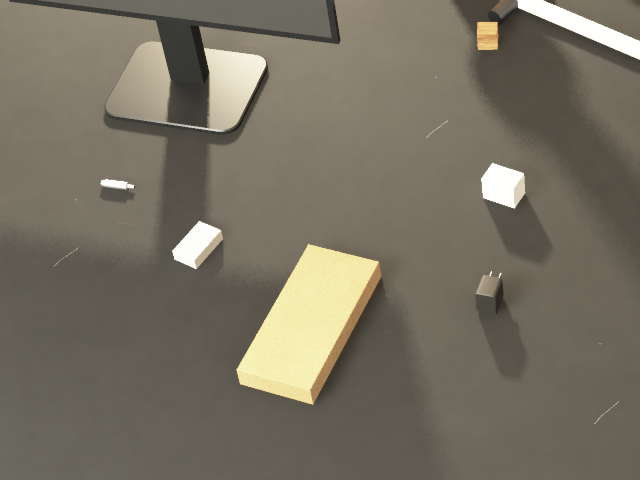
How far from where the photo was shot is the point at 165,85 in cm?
281.7

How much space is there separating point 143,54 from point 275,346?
2.167ft

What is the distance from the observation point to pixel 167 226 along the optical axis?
8.630 ft

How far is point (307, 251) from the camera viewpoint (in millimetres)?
2522

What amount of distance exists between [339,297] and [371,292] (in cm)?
5.6

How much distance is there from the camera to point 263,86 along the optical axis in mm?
2803

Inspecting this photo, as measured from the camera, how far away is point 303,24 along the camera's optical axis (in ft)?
8.63

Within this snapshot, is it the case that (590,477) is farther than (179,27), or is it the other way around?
(179,27)

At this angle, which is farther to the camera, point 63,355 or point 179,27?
point 179,27

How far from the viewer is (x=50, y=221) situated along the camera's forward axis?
266.6 centimetres

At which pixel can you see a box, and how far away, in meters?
[309,324], 2.434 meters

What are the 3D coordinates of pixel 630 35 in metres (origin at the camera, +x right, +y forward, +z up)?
(0.466, 2.778, 0.307)

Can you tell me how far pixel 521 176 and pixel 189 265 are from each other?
476mm

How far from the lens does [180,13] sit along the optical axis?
8.840 ft

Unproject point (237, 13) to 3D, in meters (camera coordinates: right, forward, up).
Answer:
(-0.118, 2.656, 0.325)

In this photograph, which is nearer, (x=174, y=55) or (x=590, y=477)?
(x=590, y=477)

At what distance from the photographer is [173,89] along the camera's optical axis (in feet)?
9.21

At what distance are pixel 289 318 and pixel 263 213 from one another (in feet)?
0.76
